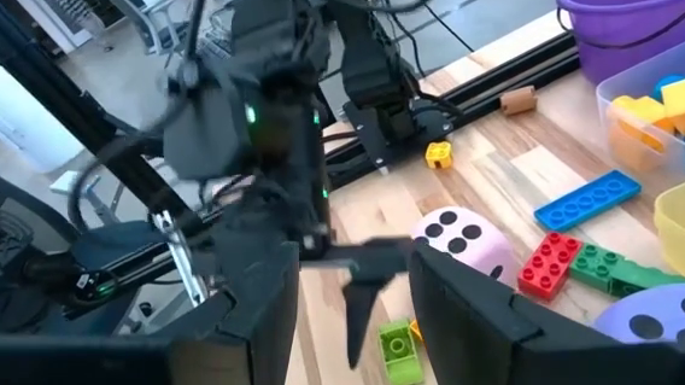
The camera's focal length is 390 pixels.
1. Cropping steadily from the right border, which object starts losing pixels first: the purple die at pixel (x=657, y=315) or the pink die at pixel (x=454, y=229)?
the purple die
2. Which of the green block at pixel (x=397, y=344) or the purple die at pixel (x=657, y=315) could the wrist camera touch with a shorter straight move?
the purple die
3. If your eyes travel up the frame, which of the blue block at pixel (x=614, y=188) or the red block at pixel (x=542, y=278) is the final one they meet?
the blue block
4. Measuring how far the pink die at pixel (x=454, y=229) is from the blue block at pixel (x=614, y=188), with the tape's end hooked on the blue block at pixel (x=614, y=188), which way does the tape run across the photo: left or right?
left
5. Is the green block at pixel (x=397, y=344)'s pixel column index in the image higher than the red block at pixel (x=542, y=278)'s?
no
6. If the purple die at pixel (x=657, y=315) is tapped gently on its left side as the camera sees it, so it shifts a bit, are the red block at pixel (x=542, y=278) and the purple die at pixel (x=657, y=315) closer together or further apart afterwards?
further apart
